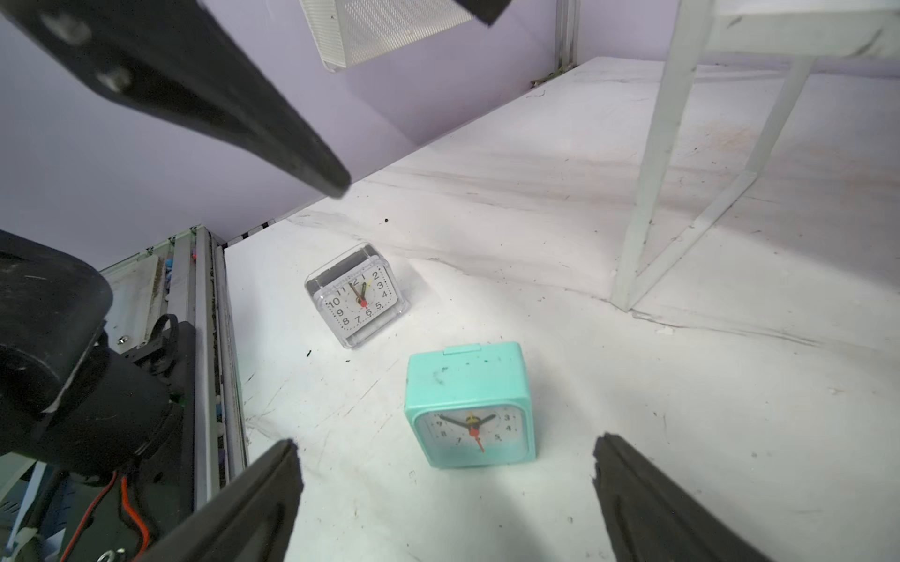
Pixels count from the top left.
Q: Which direction and how far sideways to align the fingertips with the mint green square clock in m?
A: Just about 0.009 meters right.
Q: How far does the TCP still need to travel forward to reach the level of the mint green square clock in m?
A: Looks like 0.042 meters.
